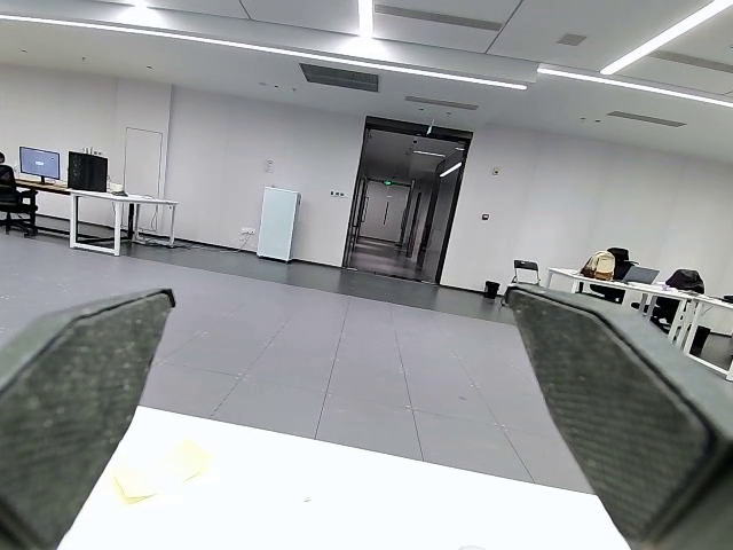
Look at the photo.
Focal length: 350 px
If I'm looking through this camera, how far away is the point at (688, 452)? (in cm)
Somewhere near 6.0 cm.

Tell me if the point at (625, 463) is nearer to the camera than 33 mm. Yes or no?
No.

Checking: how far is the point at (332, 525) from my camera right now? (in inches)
13.6 in.

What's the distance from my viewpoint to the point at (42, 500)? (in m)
The camera is 0.068 m from the point at (42, 500).

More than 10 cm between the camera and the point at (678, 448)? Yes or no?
No.

